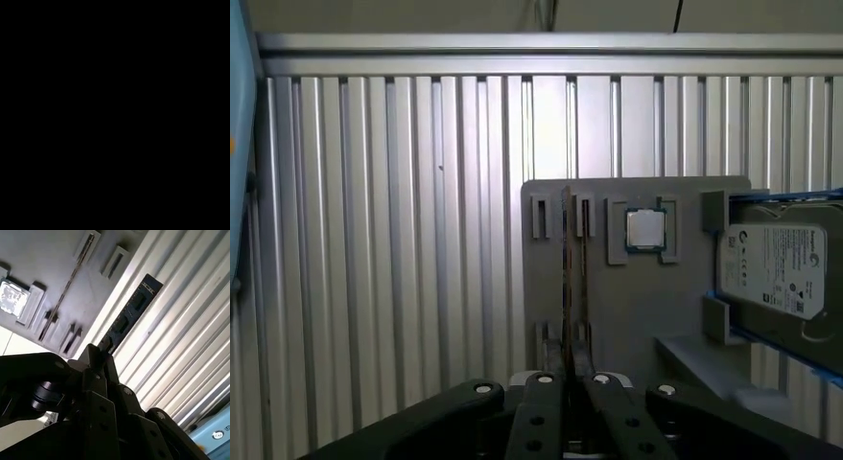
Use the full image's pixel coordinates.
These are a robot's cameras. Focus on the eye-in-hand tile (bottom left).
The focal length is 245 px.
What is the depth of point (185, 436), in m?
0.109
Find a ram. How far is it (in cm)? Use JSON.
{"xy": [132, 313], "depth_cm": 13.5}
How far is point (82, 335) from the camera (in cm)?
33.1
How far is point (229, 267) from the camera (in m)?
0.288
